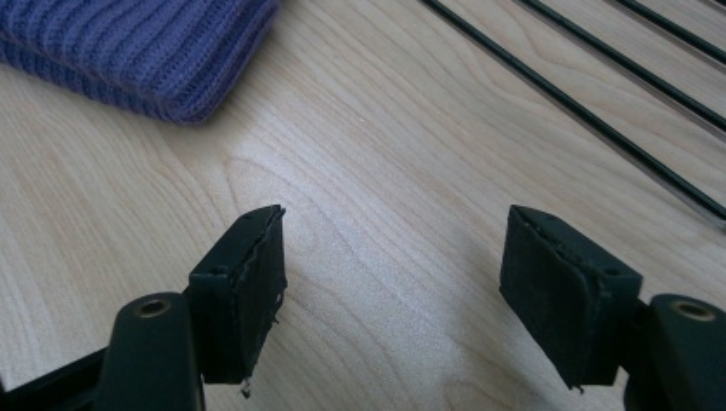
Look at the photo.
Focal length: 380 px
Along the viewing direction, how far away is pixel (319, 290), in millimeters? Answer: 112 millimeters
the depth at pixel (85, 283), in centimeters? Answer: 11.2 centimeters
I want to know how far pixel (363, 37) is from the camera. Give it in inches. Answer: 6.1 inches
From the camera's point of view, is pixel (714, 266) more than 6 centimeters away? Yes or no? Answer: Yes
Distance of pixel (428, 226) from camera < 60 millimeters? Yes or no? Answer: No
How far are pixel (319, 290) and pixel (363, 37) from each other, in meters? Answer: 0.104 meters
